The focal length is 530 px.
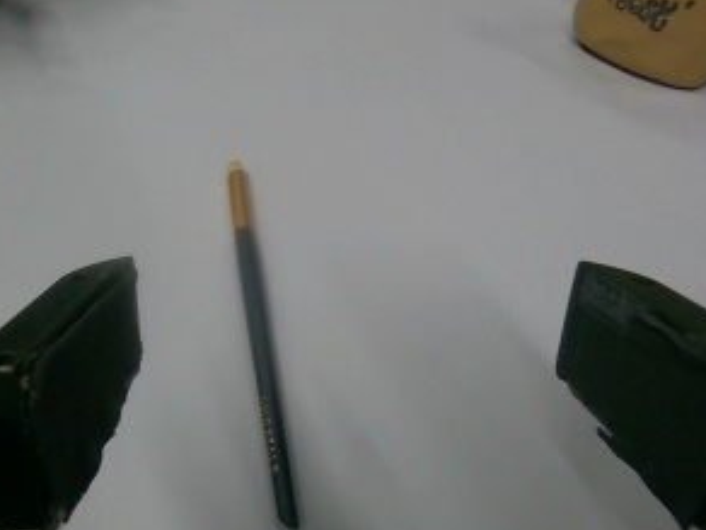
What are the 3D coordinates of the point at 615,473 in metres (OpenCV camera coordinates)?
(0.071, 0.057, 0.151)

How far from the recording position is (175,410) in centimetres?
16.2

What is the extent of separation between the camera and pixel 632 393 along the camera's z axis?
8.3 centimetres

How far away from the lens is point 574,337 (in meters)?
0.095

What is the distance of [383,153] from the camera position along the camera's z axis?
24.3 cm

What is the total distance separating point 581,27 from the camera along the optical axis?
28.8cm

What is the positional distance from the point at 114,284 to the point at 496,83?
0.797 feet

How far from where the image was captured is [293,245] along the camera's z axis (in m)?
0.207

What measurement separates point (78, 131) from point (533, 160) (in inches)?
8.80

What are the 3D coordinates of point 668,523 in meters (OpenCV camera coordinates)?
(0.080, 0.066, 0.143)

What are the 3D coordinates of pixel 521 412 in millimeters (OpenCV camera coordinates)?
(49, 44, 162)

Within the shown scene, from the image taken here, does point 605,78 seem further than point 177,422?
Yes

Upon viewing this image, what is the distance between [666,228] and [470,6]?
0.650 ft

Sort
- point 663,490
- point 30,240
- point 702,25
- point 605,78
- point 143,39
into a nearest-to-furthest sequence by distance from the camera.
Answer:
1. point 663,490
2. point 30,240
3. point 702,25
4. point 605,78
5. point 143,39

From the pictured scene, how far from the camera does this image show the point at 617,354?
85mm

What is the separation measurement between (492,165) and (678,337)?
16.9cm

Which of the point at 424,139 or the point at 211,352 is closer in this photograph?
the point at 211,352

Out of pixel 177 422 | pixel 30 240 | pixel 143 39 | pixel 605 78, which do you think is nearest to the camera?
pixel 177 422

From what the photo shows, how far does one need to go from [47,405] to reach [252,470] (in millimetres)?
99

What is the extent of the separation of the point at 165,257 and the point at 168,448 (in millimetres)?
79

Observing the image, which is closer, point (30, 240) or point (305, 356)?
point (305, 356)

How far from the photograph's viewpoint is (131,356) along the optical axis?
0.087 metres

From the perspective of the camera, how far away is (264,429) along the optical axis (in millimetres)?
157
